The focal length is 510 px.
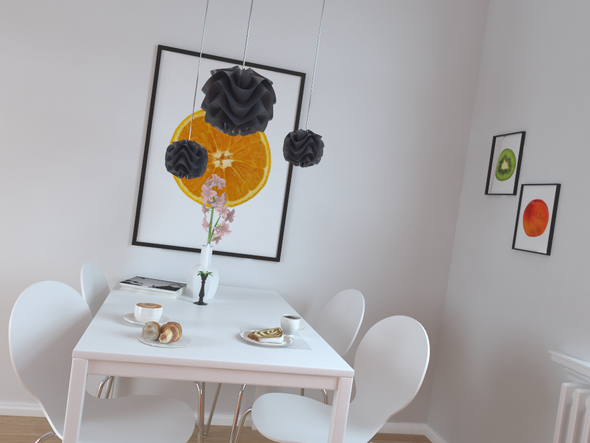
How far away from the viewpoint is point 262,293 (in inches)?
106

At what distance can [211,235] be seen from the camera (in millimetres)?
2370

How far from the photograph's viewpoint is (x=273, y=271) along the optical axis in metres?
2.85

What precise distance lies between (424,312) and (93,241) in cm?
193

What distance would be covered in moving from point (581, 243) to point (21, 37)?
9.05ft

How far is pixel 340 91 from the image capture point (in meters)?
2.88

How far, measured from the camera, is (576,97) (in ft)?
7.38

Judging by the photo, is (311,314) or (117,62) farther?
(311,314)

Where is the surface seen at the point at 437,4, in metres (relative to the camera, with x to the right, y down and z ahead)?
(0.92, -1.22, 2.97)

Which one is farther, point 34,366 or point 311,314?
point 311,314

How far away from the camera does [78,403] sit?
1.43 m

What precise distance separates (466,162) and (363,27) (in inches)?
39.3

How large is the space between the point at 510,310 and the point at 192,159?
1690 millimetres

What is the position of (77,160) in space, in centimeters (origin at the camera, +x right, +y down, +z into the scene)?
(-104, -28, 262)

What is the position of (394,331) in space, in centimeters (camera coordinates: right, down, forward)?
(48, 48, 211)

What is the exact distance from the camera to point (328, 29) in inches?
112

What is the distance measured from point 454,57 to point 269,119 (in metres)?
1.49

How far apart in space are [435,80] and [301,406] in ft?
6.55

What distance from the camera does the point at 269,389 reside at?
2.88m

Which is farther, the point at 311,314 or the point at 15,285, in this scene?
the point at 311,314

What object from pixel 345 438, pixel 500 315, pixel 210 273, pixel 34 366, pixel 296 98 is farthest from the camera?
pixel 296 98

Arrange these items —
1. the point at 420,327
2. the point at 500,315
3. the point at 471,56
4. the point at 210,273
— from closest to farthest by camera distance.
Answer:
the point at 420,327 → the point at 210,273 → the point at 500,315 → the point at 471,56

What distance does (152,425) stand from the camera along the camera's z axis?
1723 mm
